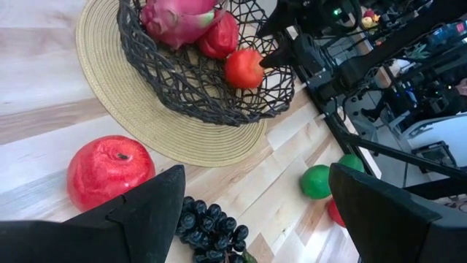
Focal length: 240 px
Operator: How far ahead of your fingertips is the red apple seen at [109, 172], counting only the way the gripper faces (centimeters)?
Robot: 9.0
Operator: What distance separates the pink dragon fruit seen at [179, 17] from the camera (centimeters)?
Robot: 34.0
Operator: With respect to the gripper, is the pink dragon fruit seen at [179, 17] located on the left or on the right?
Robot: left
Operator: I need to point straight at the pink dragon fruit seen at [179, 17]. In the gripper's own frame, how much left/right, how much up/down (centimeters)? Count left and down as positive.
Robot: (+9.3, -9.8)
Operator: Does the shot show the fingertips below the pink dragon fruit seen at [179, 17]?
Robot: yes
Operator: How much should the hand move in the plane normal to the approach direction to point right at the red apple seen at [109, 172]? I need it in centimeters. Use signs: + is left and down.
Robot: (+12.4, +4.9)
